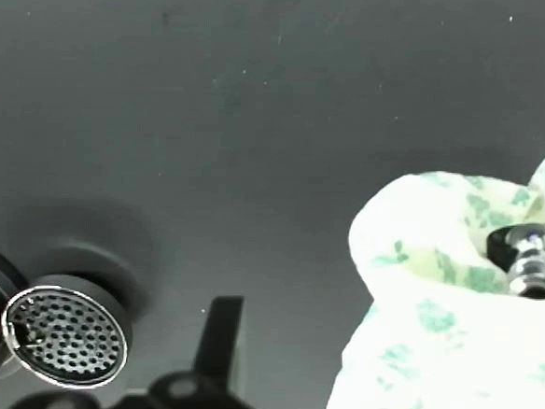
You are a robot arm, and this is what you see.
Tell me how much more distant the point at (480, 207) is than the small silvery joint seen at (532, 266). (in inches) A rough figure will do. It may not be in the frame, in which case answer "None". 2 inches
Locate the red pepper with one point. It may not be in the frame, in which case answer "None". None
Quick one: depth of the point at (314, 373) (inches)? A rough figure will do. 20 inches
